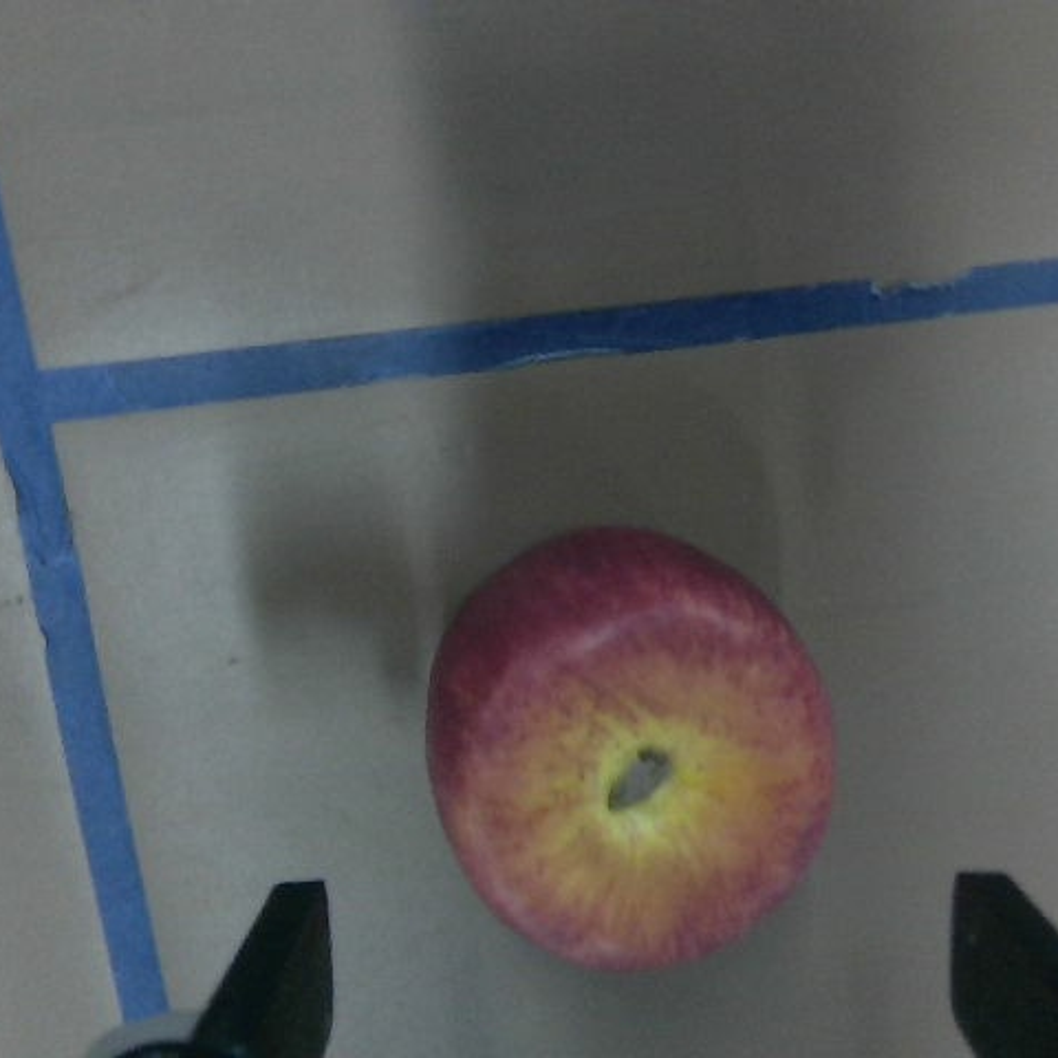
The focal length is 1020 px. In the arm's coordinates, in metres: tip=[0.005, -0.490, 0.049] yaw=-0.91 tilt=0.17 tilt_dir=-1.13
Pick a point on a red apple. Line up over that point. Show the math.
Red apple: at (629, 748)
Going straight down, the gripper lands at: (620, 870)
Error right in the picture ≈ 0.002 m
Error up in the picture ≈ 0.021 m
Picture right, in the arm's axes = (cos(yaw), sin(yaw)) = (cos(-0.91), sin(-0.91)) = (0.614, -0.790)
Picture up, in the arm's axes = (-sin(yaw), cos(yaw)) = (0.790, 0.614)
Move = error right * picture right + error up * picture up = 0.002 * (0.614, -0.790) + 0.021 * (0.790, 0.614) = (0.018, 0.011) m
Goal = tip + move = (0.005, -0.490) + (0.018, 0.011) = (0.023, -0.479) m
Length of the move = sqrt(0.018^2 + 0.011^2) = 0.021 m
Lined up before the move (within 0.02 m)? 0.021 >= 0.02, so no
